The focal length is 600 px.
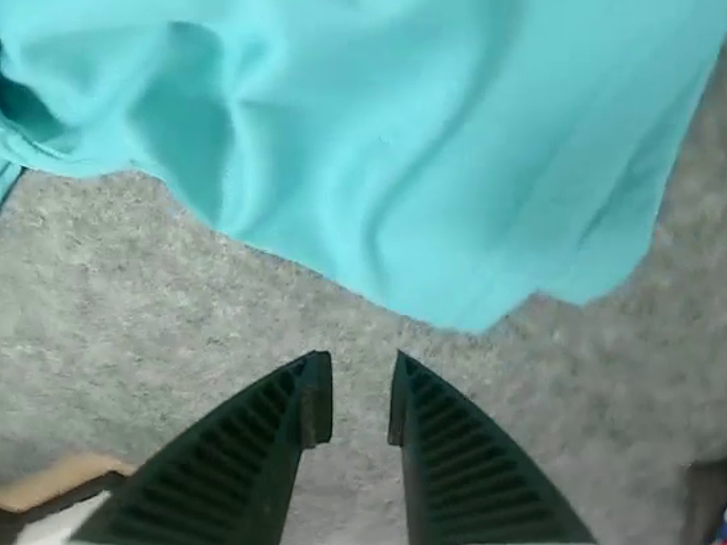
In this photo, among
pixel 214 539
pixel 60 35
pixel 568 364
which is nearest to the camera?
pixel 214 539

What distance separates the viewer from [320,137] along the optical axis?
0.558ft

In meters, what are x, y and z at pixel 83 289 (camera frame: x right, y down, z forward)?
(-0.097, 0.006, 0.209)

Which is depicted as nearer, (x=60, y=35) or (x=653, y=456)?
(x=60, y=35)

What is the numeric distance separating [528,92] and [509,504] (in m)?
0.115

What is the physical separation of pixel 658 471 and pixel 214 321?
17.9 cm

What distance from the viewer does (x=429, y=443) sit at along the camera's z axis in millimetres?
102

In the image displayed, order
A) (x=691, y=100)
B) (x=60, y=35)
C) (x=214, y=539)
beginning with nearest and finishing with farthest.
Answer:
(x=214, y=539) → (x=60, y=35) → (x=691, y=100)

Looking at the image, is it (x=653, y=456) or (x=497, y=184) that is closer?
(x=497, y=184)

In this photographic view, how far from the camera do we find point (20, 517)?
263 mm

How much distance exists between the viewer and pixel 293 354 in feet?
0.712

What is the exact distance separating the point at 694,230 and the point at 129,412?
21.0 centimetres

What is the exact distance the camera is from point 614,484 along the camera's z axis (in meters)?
0.237

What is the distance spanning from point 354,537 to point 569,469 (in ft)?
0.314

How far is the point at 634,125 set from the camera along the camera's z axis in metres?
0.166

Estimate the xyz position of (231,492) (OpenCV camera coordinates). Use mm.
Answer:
(-20, 33, 91)

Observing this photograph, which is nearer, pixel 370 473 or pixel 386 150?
pixel 386 150

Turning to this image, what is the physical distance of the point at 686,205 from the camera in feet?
0.601

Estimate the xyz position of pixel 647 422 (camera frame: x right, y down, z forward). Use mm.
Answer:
(106, 56, 222)

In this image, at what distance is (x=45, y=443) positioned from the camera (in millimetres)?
243

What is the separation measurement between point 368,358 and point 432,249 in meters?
0.054

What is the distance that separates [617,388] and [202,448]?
0.549 ft

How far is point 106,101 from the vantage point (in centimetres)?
14.9
